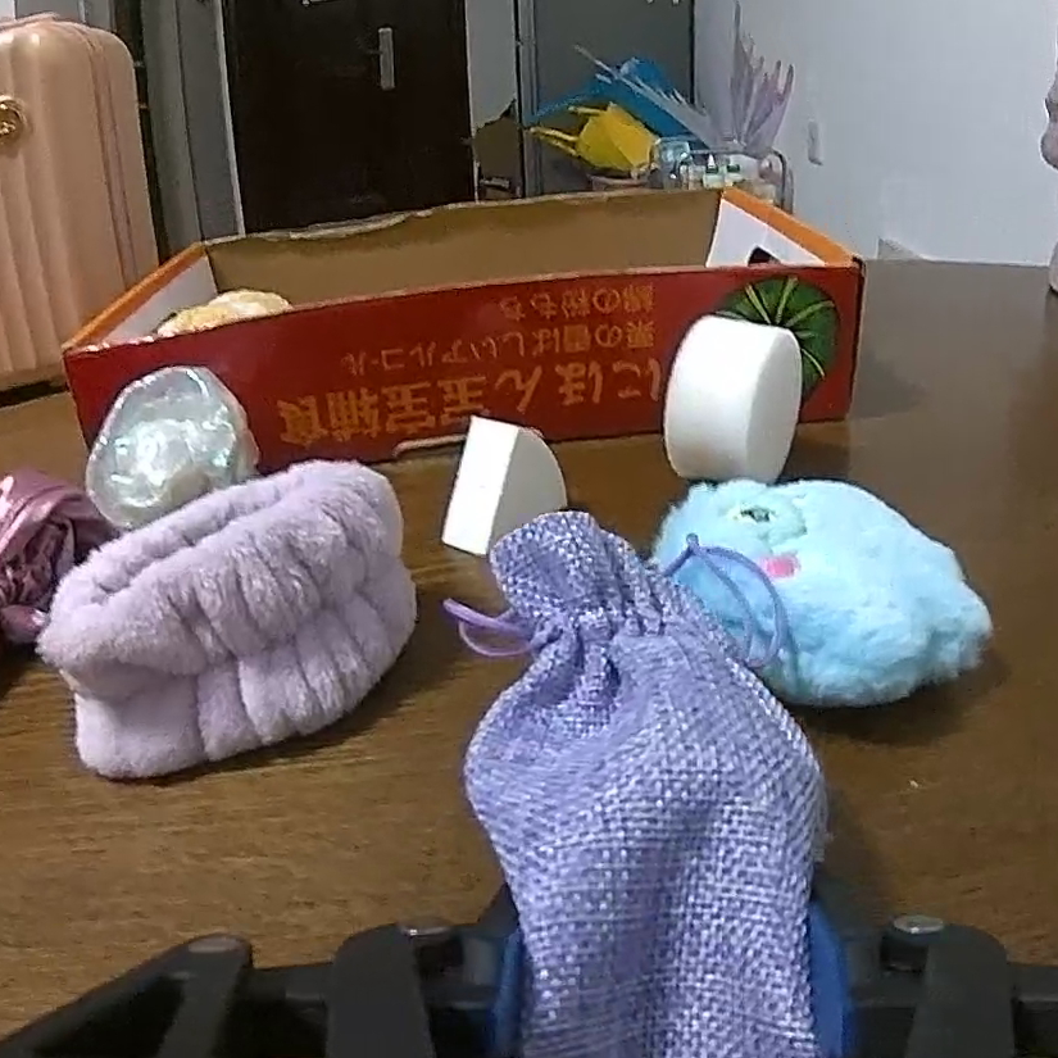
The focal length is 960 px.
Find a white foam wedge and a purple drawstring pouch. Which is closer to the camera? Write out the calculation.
White foam wedge: at (496, 482), depth ≈ 30.7 cm
Purple drawstring pouch: at (644, 771), depth ≈ 13.6 cm
Comparison: 13.6 < 30.7
Answer: purple drawstring pouch
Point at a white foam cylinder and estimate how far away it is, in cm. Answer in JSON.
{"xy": [734, 412], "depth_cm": 31.1}
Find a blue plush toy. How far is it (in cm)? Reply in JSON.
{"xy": [836, 591], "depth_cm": 22.6}
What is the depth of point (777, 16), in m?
1.848
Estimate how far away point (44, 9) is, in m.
1.889
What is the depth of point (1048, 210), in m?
1.038
